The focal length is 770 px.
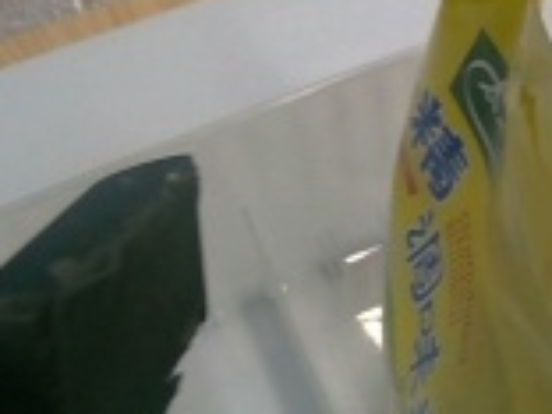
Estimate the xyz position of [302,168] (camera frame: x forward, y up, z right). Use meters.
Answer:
(0.260, 0.013, 0.010)

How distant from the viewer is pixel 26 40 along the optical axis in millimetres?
423

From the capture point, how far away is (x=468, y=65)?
12.0 centimetres

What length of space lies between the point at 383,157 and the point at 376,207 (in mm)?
25

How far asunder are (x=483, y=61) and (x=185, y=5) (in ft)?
1.031

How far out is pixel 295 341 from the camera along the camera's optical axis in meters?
0.293

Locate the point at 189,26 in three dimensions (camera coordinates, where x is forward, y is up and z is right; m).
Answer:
(0.399, 0.091, -0.042)

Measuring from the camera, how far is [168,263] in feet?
0.286

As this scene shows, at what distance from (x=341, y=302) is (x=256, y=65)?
13.6 cm

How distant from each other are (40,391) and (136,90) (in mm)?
323

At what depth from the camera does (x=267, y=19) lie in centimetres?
39.4

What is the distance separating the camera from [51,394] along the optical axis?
69mm

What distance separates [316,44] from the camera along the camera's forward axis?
380 millimetres

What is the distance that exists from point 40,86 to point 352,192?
18.6 cm

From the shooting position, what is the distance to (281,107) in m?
0.238

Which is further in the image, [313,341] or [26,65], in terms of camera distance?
[26,65]

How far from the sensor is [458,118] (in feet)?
0.413

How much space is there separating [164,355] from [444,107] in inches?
2.71

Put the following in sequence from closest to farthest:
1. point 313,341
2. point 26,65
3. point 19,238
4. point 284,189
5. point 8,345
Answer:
point 8,345
point 19,238
point 284,189
point 313,341
point 26,65

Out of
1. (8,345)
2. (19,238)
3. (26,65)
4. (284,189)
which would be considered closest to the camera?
(8,345)

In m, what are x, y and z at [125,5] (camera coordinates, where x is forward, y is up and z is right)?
(0.430, 0.109, -0.078)

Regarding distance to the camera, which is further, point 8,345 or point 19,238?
point 19,238

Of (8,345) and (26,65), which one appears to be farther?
(26,65)
